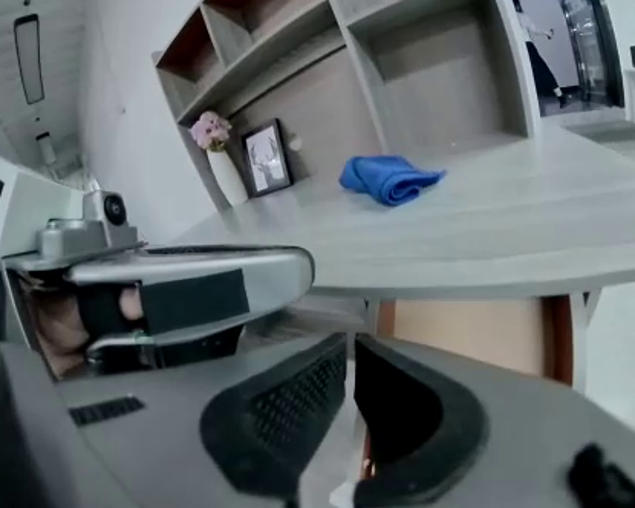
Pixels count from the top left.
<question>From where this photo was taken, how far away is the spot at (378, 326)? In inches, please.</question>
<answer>I'd say 8.6 inches.</answer>
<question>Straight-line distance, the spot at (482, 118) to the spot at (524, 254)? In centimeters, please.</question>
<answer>Close to 42.5 centimeters.</answer>
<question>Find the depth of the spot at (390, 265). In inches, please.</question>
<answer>About 6.3 inches from the camera.</answer>
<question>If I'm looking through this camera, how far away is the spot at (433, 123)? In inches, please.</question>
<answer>Roughly 16.0 inches.</answer>
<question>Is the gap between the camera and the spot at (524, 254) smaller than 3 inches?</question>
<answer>No.</answer>
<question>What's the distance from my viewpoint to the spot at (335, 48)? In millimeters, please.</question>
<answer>Its depth is about 397 millimeters.</answer>
